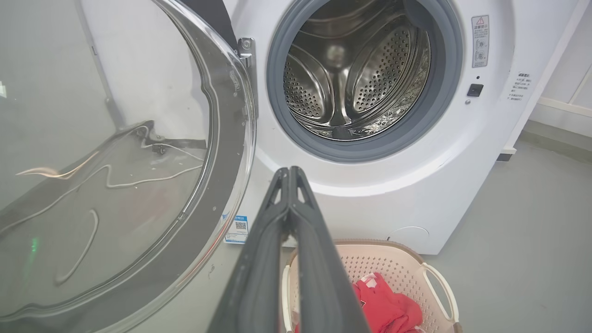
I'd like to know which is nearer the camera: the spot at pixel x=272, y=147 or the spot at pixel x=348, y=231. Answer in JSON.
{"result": "spot at pixel x=272, y=147"}

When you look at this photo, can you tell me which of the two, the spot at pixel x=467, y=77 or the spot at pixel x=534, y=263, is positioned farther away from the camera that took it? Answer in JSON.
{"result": "spot at pixel x=534, y=263"}

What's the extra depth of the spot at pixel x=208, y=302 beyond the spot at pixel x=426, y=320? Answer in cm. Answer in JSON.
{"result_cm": 10.3}

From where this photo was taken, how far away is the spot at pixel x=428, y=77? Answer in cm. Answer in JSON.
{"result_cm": 42.4}

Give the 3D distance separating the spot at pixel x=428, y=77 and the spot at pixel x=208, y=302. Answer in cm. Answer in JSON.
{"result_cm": 69.5}

